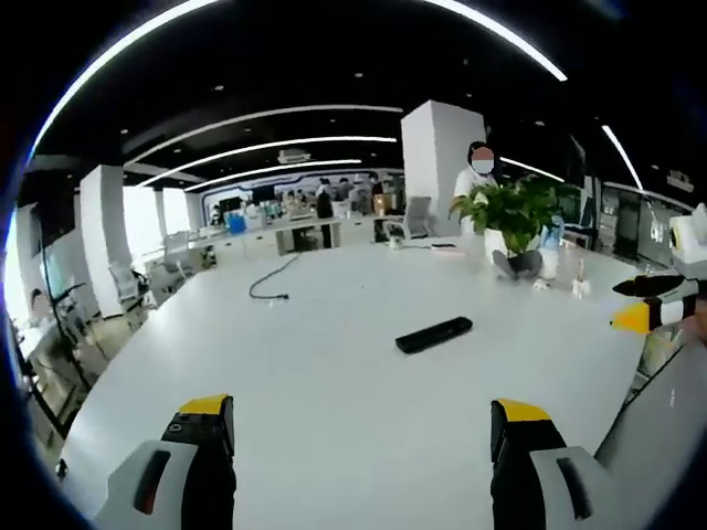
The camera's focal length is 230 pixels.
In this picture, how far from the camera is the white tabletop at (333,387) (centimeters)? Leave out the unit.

30

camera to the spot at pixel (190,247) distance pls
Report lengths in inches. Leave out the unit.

91

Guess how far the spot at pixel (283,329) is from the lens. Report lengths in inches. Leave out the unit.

18

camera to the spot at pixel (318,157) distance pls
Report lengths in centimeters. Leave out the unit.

536

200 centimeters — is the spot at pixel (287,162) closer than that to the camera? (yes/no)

no

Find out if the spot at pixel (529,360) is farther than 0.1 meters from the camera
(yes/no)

yes

